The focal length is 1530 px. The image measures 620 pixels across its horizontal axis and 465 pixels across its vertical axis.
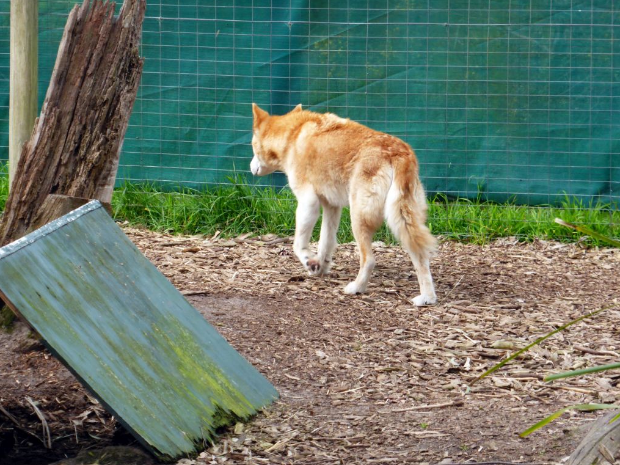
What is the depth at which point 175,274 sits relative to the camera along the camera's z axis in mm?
12110

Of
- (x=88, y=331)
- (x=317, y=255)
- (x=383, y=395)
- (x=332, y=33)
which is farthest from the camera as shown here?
(x=332, y=33)

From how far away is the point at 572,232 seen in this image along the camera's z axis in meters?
14.7

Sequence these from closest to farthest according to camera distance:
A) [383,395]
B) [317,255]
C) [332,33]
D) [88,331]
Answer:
[88,331]
[383,395]
[317,255]
[332,33]

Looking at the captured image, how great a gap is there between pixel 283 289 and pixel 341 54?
445 cm

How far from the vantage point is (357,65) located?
50.8ft

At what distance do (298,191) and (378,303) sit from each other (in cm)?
190

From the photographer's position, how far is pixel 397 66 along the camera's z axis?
15.4 meters

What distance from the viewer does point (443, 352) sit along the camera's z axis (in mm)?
9218

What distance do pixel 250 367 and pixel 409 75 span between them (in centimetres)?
834

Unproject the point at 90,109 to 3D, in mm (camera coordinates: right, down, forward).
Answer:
(-1129, -630, 7860)

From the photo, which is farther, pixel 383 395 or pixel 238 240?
pixel 238 240

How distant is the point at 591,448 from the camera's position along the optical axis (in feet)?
18.6

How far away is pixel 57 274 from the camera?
19.5 ft

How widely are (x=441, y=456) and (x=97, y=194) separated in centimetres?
262

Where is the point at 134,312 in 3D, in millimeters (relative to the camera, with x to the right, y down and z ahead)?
(-742, 339, 6481)

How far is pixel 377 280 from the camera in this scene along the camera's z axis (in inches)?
494

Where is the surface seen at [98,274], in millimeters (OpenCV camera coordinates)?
(-885, 174, 6415)

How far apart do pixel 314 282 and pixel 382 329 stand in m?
2.18

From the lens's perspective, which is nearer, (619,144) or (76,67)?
(76,67)

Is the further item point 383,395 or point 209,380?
point 383,395

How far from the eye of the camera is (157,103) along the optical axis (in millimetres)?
15923

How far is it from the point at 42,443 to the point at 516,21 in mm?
9627
